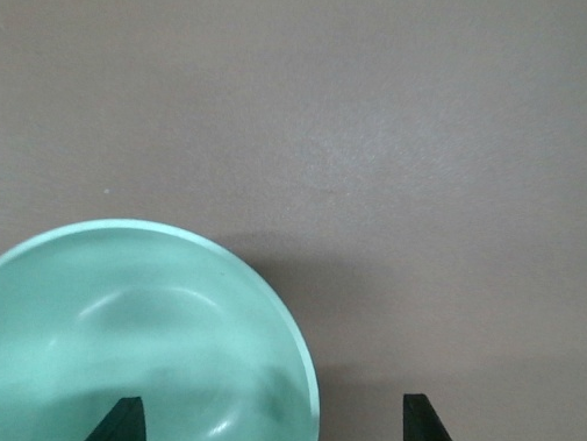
camera depth of pixel <79, 128> (centimeters): 20
pixel <499, 206> ↔ pixel <345, 223> distance (centimeters): 7
camera-to-pixel <342, 215> distance (centimeters): 20
closer one (pixel <269, 293>, pixel <499, 206>): pixel <269, 293>
range pixel <36, 50> to pixel <79, 128> (centimeters): 4
closest between pixel <15, 263> and pixel <36, 50>: pixel <15, 263>
